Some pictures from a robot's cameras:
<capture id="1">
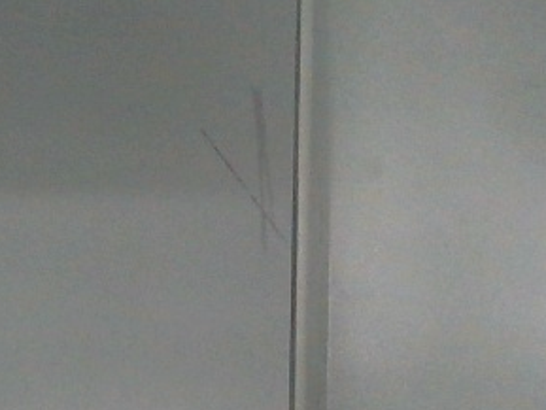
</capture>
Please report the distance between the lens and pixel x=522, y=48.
Pixel x=522, y=48 is at a depth of 13.6 cm.
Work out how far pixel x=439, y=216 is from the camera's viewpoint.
Pixel x=439, y=216 has a depth from the camera of 12.3 cm.
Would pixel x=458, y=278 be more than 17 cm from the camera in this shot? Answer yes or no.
no
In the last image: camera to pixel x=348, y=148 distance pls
From where the picture was taken, pixel x=348, y=148 is about 12.9 cm away.
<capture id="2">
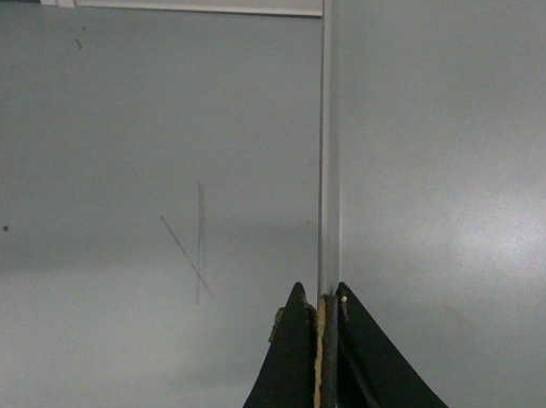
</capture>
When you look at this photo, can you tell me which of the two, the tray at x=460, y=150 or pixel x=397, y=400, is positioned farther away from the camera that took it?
Comparing pixel x=397, y=400 and the tray at x=460, y=150, the more distant object is the tray at x=460, y=150.
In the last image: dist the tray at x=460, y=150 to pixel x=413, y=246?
Between the tray at x=460, y=150 and pixel x=413, y=246, the distance is 3.2 cm.
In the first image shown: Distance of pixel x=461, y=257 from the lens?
The z-distance from the camera to pixel x=461, y=257 is 12.1 cm.
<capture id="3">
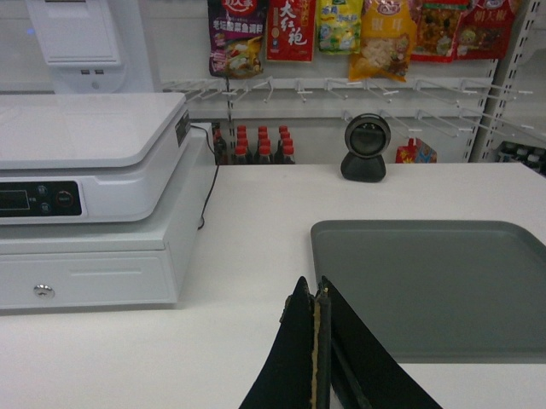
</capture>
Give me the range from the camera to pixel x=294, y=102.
The depth of pixel x=294, y=102 is 115.2 cm.
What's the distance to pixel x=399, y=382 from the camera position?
The distance from the camera to pixel x=399, y=382 is 6.5 cm.
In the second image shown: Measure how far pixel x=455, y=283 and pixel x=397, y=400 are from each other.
Going straight from pixel x=455, y=283 to pixel x=397, y=400 covers 5.5 cm.
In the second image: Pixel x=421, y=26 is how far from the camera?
The distance between the lens and pixel x=421, y=26 is 12.8 cm.
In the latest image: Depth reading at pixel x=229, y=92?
From the lens, pixel x=229, y=92 is about 111.5 cm away.
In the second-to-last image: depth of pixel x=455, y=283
Pixel x=455, y=283 lies at roughly 11.1 cm from the camera.
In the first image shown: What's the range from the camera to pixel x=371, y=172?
Looking through the camera, pixel x=371, y=172 is about 12.7 cm away.
